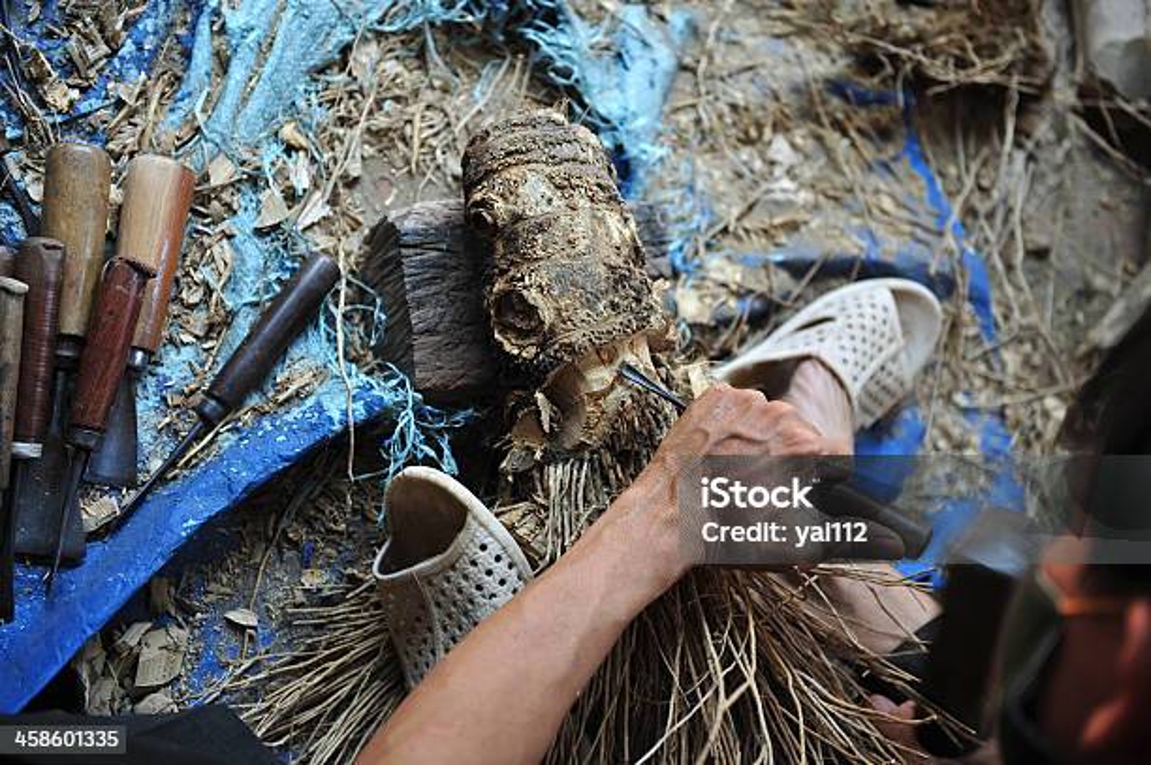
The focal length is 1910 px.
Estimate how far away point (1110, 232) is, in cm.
178.1
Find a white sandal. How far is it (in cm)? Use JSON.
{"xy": [854, 343], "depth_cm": 153.4}
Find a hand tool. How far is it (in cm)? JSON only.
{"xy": [78, 290], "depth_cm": 128.1}
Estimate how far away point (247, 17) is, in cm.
143.0
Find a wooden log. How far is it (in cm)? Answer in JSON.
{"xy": [452, 297], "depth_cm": 140.2}
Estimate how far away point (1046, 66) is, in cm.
173.3
